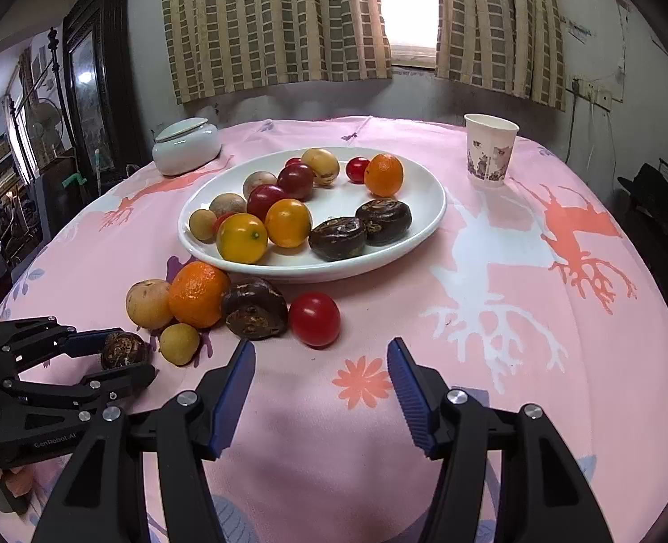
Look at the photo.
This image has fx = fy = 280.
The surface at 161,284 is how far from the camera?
About 6.8 inches.
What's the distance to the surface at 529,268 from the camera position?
About 7.4 inches.
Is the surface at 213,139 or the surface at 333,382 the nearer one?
The surface at 333,382.
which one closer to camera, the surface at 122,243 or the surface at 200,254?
The surface at 200,254.
